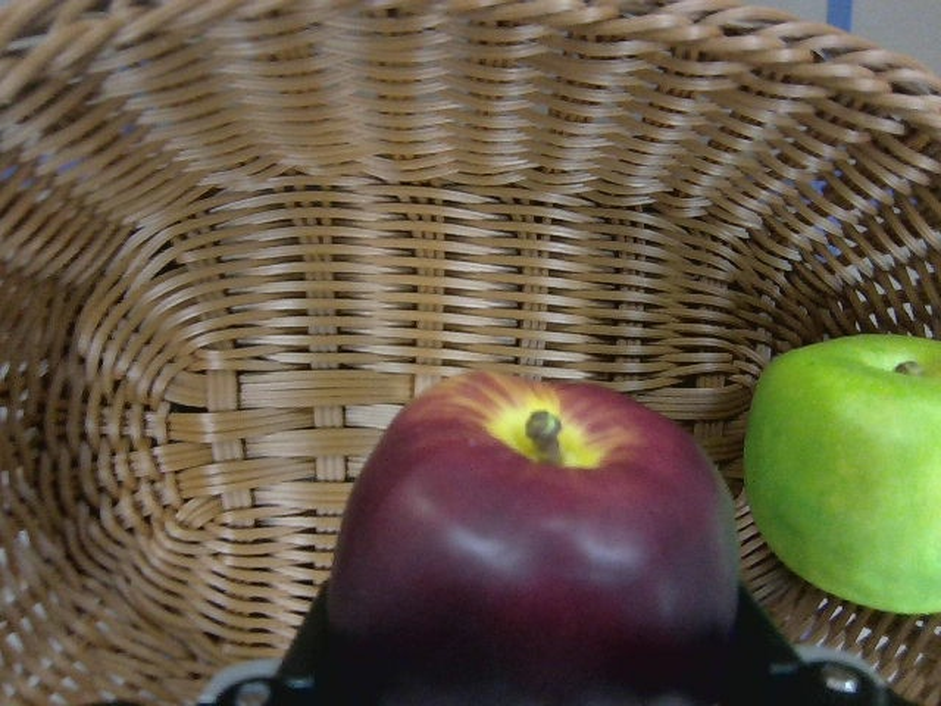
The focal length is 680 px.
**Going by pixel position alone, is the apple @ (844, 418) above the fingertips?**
Yes.

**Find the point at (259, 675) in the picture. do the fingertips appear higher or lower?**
In the picture, the fingertips appear higher than the point at (259, 675).

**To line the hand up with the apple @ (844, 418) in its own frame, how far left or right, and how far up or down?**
Shift 8.6 centimeters right and 3.8 centimeters up.

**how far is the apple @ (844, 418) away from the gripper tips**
Something like 9.8 centimeters.

